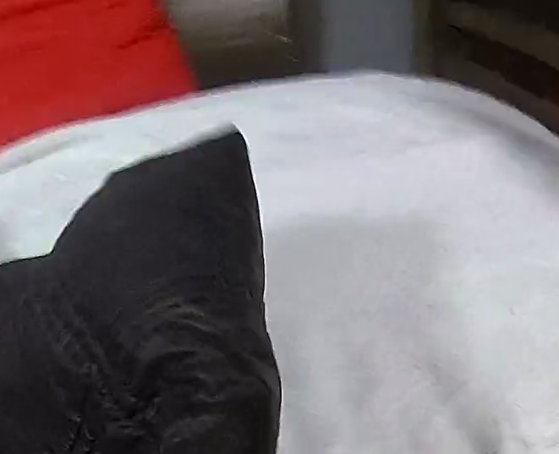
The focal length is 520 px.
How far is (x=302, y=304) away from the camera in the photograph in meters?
0.257

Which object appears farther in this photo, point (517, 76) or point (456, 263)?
point (517, 76)

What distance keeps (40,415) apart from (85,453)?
28 millimetres

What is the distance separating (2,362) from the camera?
7.44 inches

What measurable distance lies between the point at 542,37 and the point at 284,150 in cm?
47.5

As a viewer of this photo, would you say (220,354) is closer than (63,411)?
Yes

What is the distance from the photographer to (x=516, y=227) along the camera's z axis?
0.982 ft

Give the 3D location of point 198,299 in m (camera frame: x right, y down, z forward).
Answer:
(-0.022, 0.020, 0.142)

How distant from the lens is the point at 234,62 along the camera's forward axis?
80.3 centimetres

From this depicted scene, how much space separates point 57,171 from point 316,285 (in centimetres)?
26.7

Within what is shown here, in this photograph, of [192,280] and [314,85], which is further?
[314,85]

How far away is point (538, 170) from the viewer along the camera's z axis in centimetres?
35.9

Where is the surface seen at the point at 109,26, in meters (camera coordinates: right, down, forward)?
(-0.193, -0.256, 0.586)

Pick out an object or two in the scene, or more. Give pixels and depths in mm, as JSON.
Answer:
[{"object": "jacket", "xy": [10, 380], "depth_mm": 179}]

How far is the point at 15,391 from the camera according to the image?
0.569ft

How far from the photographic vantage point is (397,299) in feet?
0.832

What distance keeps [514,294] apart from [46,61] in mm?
552

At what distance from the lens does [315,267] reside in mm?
281
